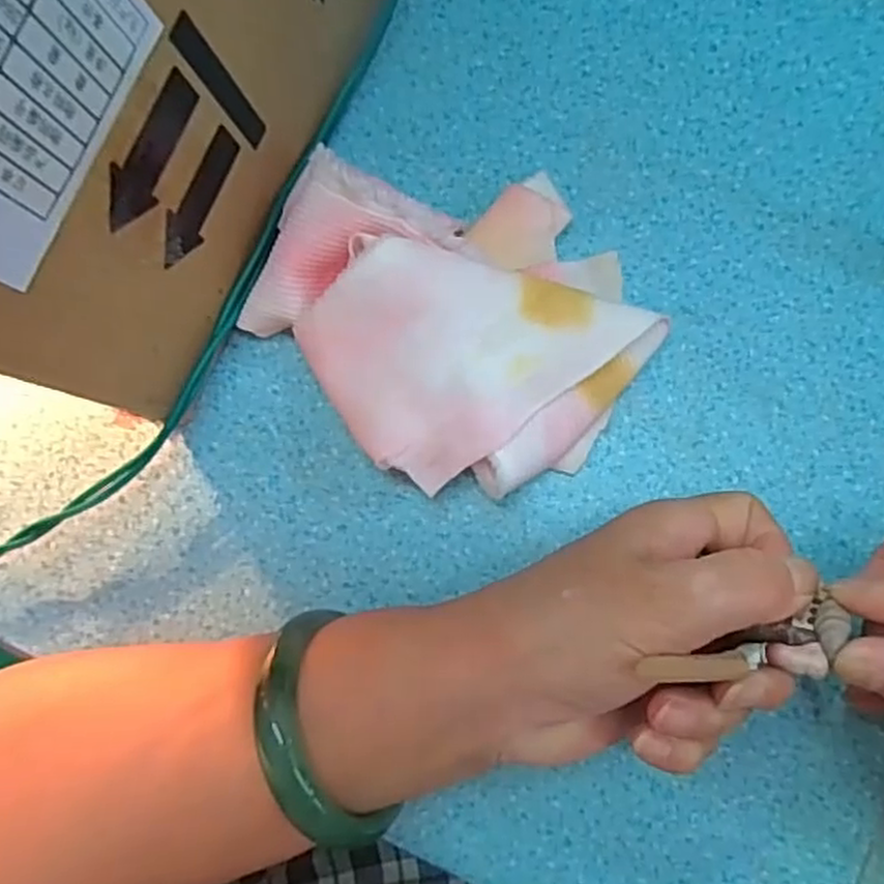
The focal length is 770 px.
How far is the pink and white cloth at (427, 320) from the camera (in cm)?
28.0
